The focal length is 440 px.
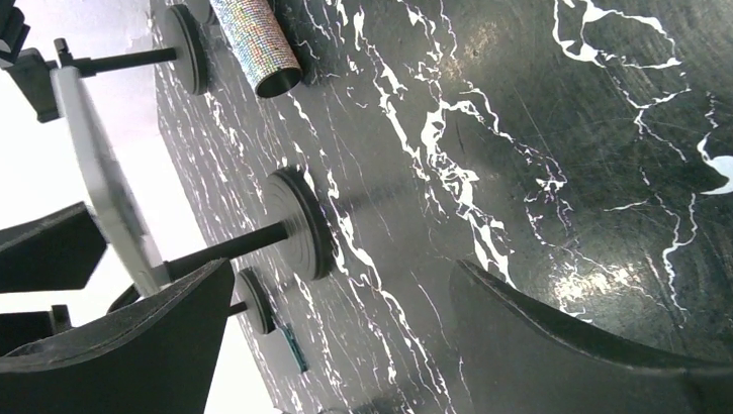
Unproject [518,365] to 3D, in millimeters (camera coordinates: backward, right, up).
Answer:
(-93, 32, -33)

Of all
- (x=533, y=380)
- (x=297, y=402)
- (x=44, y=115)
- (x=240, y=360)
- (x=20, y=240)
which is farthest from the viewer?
(x=240, y=360)

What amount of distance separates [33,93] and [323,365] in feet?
1.46

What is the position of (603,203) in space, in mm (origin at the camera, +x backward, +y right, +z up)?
(-162, 86, 1)

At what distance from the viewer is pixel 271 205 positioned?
424 millimetres

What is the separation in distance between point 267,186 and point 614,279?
32.1cm

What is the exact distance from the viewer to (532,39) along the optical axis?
16.4cm

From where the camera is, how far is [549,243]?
18.7 cm

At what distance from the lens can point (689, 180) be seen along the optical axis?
136 mm

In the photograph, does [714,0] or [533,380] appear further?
[714,0]

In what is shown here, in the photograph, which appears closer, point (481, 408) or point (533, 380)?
point (533, 380)

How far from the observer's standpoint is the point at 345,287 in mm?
389

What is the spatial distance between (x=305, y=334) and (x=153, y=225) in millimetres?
643

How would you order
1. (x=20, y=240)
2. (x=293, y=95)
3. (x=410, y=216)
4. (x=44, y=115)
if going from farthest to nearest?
(x=44, y=115), (x=293, y=95), (x=410, y=216), (x=20, y=240)

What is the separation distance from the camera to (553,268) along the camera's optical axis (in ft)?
0.62

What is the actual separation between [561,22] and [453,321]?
0.572 feet

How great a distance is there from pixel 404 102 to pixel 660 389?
0.656 ft

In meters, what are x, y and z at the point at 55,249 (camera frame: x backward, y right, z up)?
(-0.215, -0.160, -0.022)

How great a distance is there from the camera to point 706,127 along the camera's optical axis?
129 millimetres

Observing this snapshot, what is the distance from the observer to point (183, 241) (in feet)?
3.36

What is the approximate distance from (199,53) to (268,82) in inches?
10.22

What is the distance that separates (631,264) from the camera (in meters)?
0.16

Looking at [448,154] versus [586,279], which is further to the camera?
[448,154]
